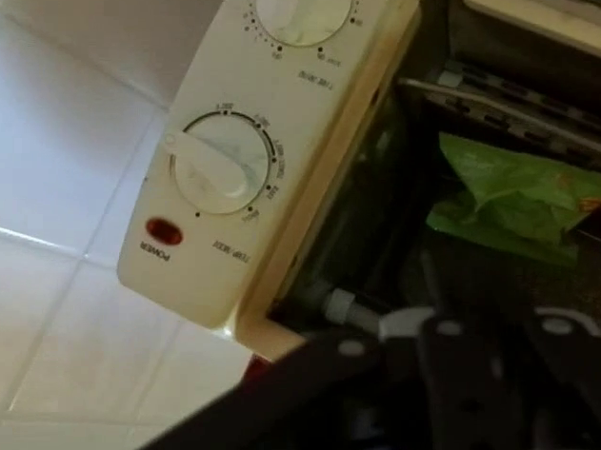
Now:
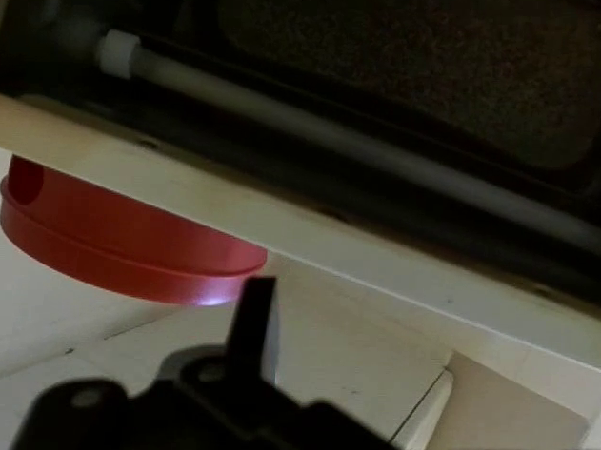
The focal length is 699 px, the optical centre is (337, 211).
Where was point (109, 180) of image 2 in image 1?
hidden
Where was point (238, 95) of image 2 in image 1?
hidden
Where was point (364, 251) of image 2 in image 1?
out of view
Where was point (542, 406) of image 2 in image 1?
out of view
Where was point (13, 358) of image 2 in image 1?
out of view
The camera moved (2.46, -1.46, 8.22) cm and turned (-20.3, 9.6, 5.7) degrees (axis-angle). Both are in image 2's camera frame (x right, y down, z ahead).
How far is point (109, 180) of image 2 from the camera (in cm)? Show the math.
Same point in image 1: hidden, so can't triangulate
Estimated depth ≈ 18.9 cm
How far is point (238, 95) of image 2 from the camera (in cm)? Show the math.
Same point in image 1: hidden, so can't triangulate
Estimated depth ≈ 28.1 cm
